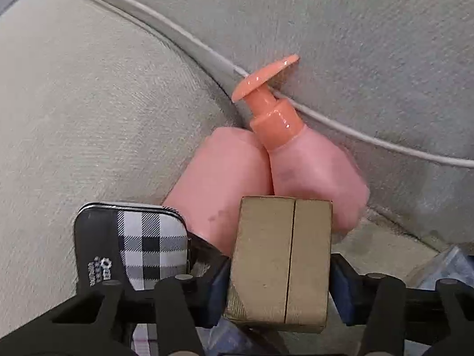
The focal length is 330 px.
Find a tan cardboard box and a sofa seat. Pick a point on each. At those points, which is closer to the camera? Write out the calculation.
Tan cardboard box: at (282, 264), depth ≈ 13.1 cm
Sofa seat: at (35, 115), depth ≈ 16.7 cm
Comparison: 13.1 < 16.7
Answer: tan cardboard box
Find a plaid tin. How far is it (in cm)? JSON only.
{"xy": [138, 246], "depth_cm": 13.9}
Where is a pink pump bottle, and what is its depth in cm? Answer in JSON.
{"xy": [282, 152], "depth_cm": 17.1}
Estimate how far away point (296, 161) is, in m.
0.168
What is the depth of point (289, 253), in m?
0.134
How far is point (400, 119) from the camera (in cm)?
16.7
